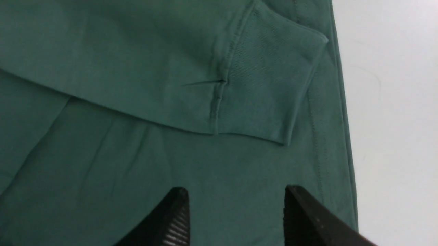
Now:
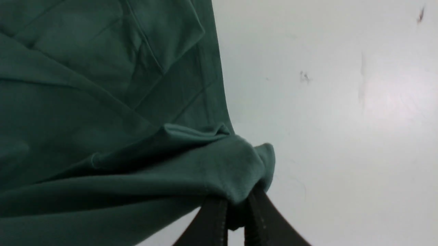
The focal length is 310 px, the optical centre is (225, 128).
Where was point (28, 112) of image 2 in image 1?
[1, 25]
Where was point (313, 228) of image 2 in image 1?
[386, 144]
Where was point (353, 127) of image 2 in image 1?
out of view
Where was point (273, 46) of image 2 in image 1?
out of view
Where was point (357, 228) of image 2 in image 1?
out of view
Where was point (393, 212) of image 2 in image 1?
out of view
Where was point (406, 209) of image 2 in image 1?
out of view
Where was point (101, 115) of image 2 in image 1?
[81, 17]
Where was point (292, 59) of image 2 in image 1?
out of view
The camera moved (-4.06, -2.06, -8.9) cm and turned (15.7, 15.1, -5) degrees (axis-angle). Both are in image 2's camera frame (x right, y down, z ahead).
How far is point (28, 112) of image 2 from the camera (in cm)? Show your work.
In image 1: (1, 25)
Lens distortion: small
With the camera's turn undone = (1, 25) rotated by (-15.7, -15.1, 5) degrees = (-123, 73)
Shift in x = -123 - 28 = -151 px
Pixels from centre = -123 - 225 = -348 px
Depth = (focal length · move right - pixels from centre · move ahead) / shift = (310 · (-4.06) - (-348) · (-8.9)) / (-151) = (-1258.6 - 3097.2) / (-151) = -4355.8 / (-151) = 28.8 cm
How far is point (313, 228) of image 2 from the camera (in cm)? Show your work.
In image 1: (386, 144)
Lens distortion: small
With the camera's turn undone = (386, 144) rotated by (-15.7, -15.1, 5) degrees = (293, 238)
Shift in x = 293 - 313 = -20 px
Pixels from centre = 293 - 225 = 68 px
Depth = (focal length · move right - pixels from centre · move ahead) / shift = (310 · (-4.06) - 68 · (-8.9)) / (-20) = (-1258.6 - (-605.2)) / (-20) = -653.4 / (-20) = 32.7 cm
